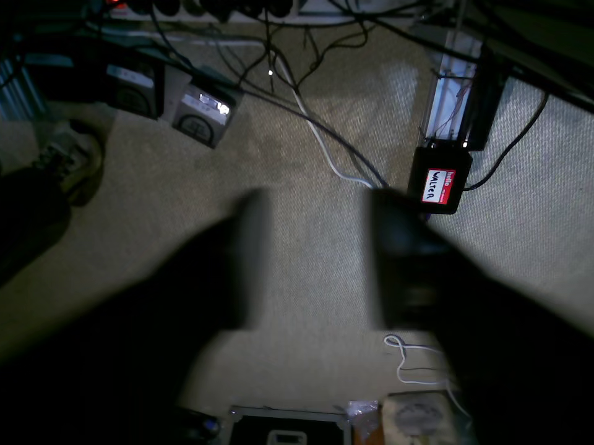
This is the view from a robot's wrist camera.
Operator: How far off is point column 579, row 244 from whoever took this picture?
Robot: 72.7 centimetres
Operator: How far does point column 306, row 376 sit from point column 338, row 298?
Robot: 44.9 centimetres
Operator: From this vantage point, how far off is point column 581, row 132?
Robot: 59.3 centimetres
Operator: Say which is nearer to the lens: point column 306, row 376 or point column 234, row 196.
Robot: point column 234, row 196
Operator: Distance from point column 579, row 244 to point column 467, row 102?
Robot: 47.9 centimetres
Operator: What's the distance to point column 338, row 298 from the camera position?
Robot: 97.2 centimetres
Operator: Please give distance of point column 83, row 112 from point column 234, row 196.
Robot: 36.9 centimetres
